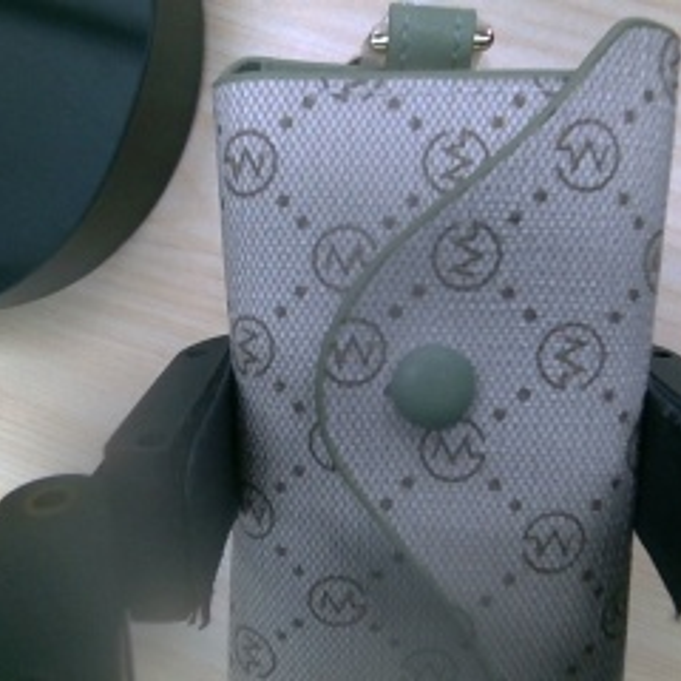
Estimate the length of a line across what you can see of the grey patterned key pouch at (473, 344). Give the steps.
Physical size ≈ 5.2 cm
Edge pixels: (234, 344), (648, 344)
Size in pixels = 648 − 234 = 414 px
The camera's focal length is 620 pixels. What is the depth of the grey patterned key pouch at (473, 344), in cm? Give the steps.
Distance = focal length × physical size / size in pixels = 620 × 5.2 / 414 = 7.8 cm
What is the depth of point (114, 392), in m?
0.18
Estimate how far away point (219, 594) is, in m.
0.18
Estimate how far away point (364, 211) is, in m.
0.07
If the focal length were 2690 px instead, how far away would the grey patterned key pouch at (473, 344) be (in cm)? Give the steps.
Distance = focal length × physical size / size in pixels = 2690 × 5.2 / 414 = 33.8 cm
